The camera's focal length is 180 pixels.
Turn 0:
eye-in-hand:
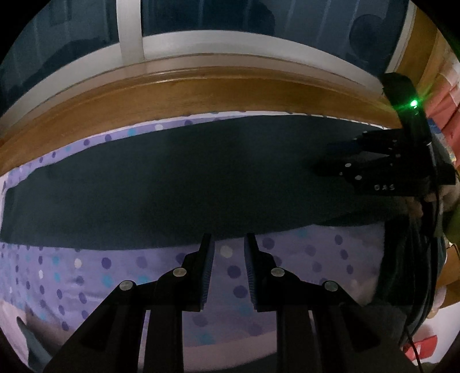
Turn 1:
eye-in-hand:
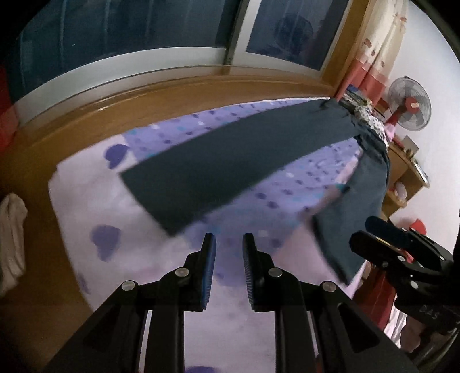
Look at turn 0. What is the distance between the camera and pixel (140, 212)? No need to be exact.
16 cm.
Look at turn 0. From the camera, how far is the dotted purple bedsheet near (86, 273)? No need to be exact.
13 cm.
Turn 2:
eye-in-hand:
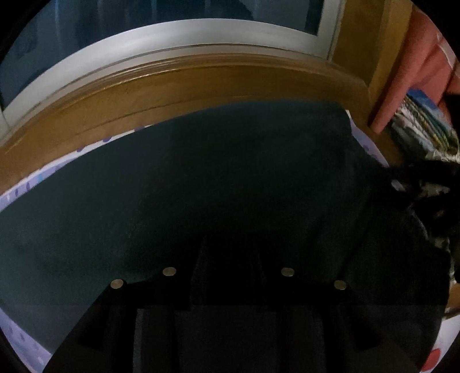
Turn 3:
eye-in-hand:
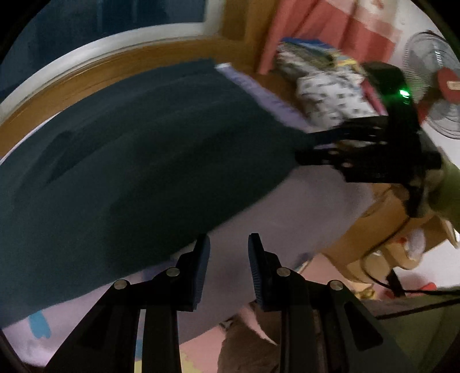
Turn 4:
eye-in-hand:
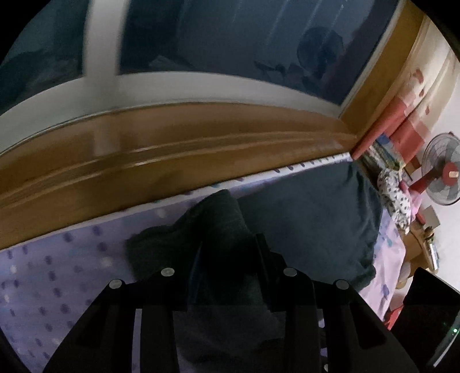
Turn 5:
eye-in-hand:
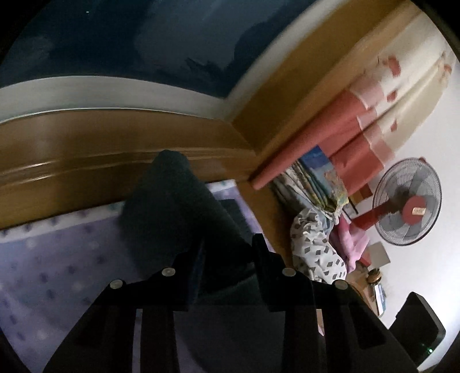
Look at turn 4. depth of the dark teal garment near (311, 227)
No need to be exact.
25 cm.
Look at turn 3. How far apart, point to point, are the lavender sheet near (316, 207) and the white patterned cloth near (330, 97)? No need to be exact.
21 cm.
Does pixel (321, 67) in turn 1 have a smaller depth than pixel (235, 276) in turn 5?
Nope.
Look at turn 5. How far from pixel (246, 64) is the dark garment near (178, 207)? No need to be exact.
27 cm.
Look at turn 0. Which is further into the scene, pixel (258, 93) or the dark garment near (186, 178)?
Pixel (258, 93).
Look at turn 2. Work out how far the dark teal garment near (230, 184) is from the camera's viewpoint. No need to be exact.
13 cm.
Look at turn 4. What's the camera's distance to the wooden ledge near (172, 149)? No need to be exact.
17 cm.
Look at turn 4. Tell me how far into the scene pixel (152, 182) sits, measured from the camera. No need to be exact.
18 cm.
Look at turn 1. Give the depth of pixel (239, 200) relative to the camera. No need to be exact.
23 cm.
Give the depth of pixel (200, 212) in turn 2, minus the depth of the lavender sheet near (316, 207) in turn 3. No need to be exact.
-4 cm.
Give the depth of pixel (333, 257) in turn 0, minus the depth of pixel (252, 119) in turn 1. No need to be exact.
-20 cm.
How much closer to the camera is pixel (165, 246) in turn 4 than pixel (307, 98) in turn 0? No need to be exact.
7 cm.
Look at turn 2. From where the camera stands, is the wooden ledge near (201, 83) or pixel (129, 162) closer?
Pixel (129, 162).
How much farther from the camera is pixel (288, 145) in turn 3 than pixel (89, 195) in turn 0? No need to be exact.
4 cm.
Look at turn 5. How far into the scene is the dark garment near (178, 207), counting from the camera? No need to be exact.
13 cm.
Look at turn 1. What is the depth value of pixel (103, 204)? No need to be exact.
18 cm.
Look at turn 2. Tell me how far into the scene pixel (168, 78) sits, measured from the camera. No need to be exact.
15 cm.
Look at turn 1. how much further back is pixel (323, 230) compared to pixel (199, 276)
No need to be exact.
14 cm.
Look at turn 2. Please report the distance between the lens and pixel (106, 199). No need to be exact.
11 cm.
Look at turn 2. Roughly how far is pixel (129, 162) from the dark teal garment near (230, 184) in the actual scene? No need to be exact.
9 cm.
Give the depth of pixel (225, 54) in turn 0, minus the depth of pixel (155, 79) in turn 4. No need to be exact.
5 cm.
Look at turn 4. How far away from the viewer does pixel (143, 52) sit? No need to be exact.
14 cm.
